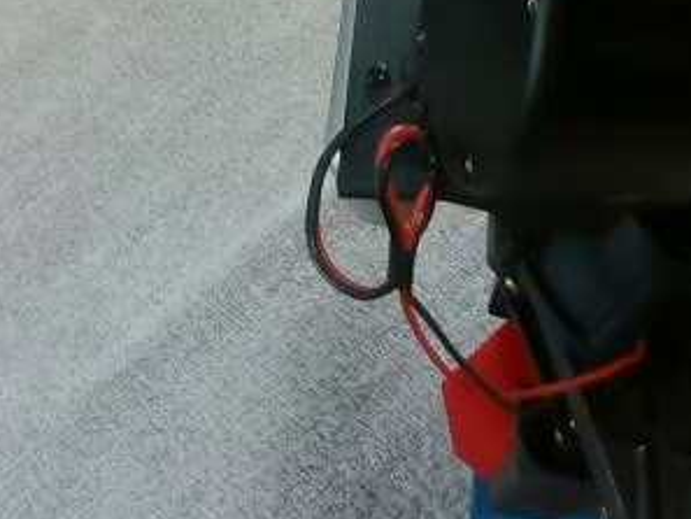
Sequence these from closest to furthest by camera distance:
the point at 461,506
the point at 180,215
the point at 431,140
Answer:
the point at 431,140 → the point at 461,506 → the point at 180,215

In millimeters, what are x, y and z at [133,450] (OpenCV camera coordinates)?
(-74, 67, 506)

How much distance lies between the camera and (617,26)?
220mm

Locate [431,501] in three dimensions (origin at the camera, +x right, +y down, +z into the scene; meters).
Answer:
(0.029, 0.080, 0.472)

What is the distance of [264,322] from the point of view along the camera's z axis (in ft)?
1.748

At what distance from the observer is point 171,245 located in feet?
1.854

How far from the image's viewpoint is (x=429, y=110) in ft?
0.900

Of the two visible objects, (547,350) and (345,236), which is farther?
(345,236)

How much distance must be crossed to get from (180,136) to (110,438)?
5.89 inches

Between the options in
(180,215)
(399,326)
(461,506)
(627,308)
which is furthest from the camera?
(180,215)

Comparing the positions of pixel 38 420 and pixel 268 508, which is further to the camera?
pixel 38 420

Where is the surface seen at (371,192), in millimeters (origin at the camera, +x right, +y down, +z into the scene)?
(5, -14, 288)

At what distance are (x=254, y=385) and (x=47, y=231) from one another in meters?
0.124

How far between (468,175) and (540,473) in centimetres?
11.0

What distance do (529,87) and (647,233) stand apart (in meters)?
0.072

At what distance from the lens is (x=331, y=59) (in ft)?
2.034

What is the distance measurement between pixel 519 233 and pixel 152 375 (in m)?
0.231

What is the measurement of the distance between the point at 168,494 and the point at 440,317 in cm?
11.5

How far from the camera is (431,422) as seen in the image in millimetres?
492

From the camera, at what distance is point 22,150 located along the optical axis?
0.615 m

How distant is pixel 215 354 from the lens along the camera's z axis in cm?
52.7

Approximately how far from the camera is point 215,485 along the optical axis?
0.491m

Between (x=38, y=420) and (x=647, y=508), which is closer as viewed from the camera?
(x=647, y=508)
